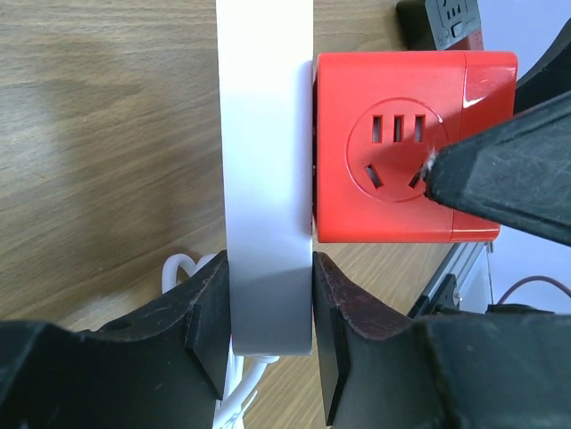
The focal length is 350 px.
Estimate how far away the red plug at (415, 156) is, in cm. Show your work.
Actual size ~ 5.5 cm
Opposite edges: (415, 52), (415, 241)
Size in the image = 241 - 52 = 189 px
Distance = focal length * actual size / size in the image = 350 * 5.5 / 189 = 10.2 cm
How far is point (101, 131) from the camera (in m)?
0.172
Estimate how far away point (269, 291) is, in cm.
12.6
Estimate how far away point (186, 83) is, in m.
0.207
